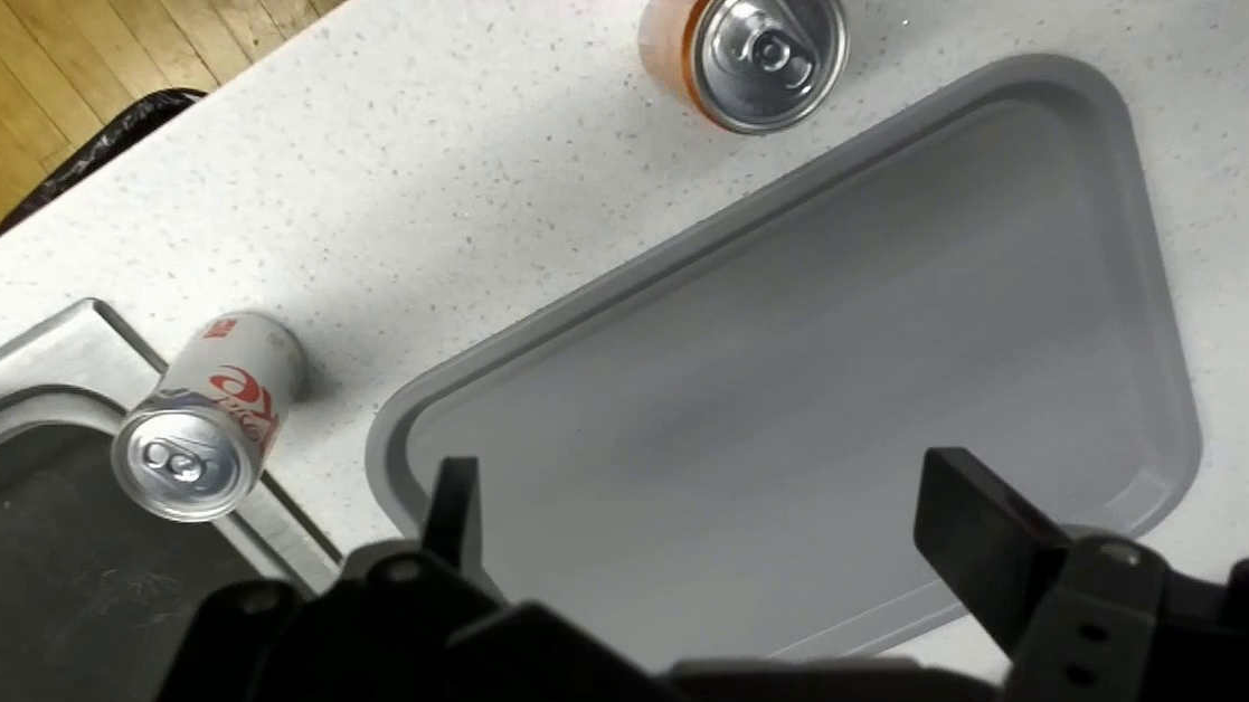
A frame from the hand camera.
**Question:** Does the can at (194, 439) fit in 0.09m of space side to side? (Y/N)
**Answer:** Y

